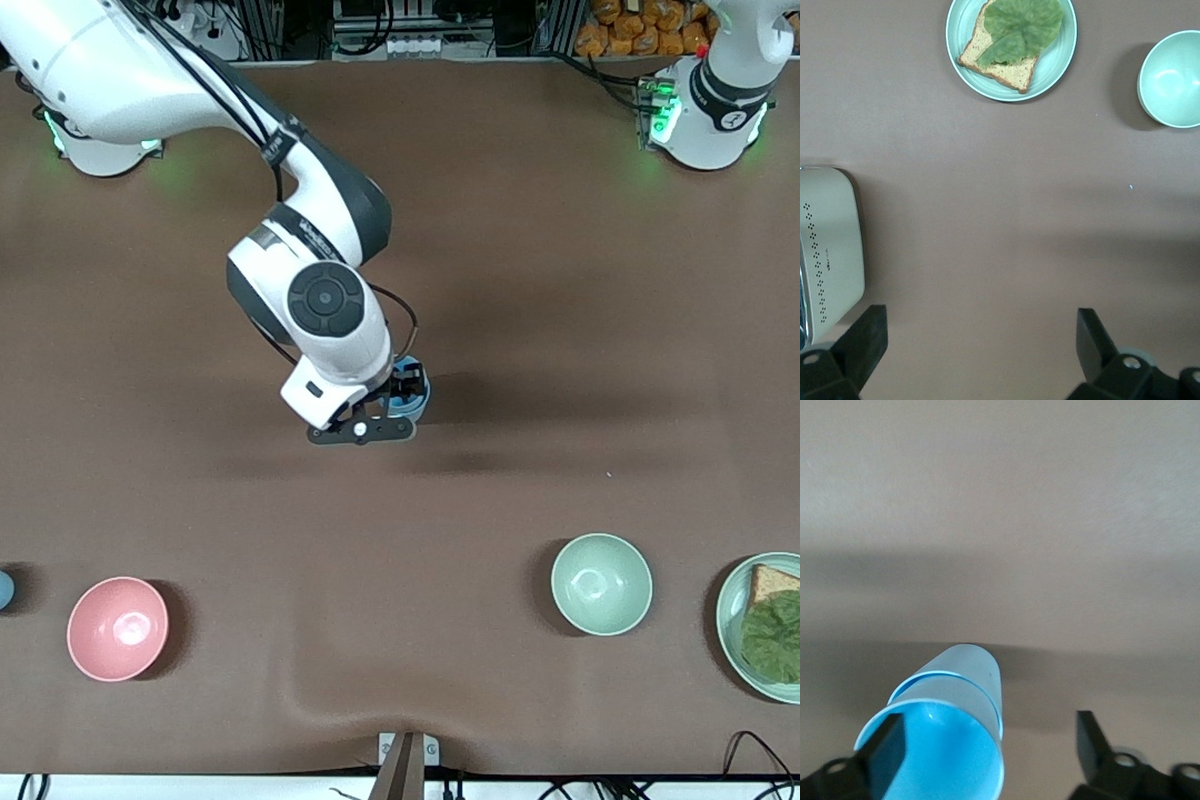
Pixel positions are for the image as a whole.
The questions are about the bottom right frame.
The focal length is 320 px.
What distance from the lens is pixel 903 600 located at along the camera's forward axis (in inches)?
10.86

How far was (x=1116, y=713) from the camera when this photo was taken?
0.901ft

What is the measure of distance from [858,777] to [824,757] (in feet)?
0.87

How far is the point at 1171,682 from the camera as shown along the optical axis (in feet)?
0.87

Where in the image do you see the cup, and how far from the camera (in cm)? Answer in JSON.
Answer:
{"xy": [957, 692], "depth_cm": 17.0}

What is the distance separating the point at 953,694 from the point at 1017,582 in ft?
0.40

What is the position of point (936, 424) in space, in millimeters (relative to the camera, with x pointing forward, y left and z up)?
(245, 48, 133)

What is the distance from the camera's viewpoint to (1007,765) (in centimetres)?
29.6

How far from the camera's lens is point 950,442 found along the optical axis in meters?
0.25

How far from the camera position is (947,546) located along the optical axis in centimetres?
26.3

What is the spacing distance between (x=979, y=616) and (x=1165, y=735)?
193mm

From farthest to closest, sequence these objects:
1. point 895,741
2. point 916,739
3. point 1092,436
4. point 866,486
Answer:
point 866,486
point 1092,436
point 916,739
point 895,741

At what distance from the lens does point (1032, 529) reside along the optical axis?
25.3 centimetres

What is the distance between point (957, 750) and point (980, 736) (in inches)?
0.67

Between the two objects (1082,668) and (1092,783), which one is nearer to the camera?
(1092,783)

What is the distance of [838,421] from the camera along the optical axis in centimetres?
25.3

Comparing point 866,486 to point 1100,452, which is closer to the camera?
point 1100,452

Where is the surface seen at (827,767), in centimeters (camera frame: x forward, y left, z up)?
(10.7, 5.7, -5.5)
